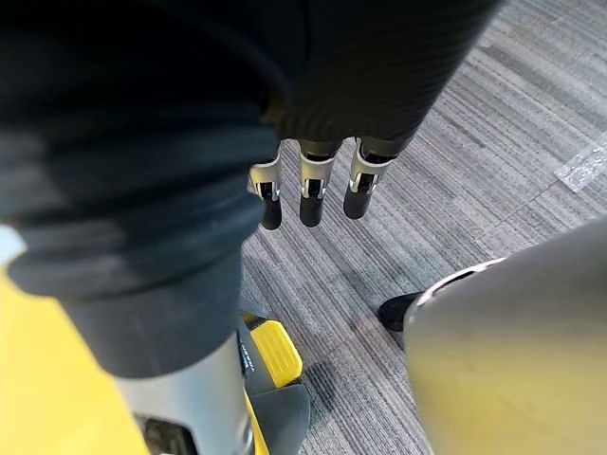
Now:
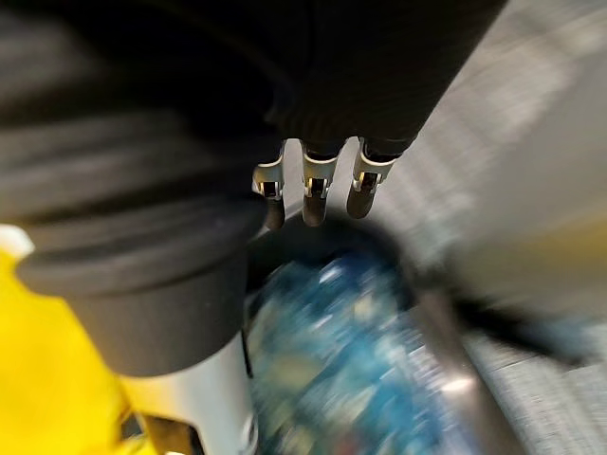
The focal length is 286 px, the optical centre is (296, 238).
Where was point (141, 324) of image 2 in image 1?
on the gripper
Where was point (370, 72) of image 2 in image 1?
on the gripper
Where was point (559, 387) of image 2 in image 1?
[388, 345]
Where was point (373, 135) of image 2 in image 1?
on the gripper
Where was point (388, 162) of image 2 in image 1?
on the gripper
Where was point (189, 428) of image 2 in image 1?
on the gripper
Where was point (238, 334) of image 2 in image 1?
on the gripper
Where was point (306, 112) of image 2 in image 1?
on the gripper
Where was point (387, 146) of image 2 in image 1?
on the gripper
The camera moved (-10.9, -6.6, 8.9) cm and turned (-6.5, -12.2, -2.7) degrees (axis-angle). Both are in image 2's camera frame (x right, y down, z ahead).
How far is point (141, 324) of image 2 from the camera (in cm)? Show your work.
Match in image 1: it moves with the camera, so can't triangulate
Depth by eye ≈ 5.3 cm
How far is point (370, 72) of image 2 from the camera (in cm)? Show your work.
Match in image 1: it moves with the camera, so can't triangulate
Depth by eye ≈ 6.2 cm
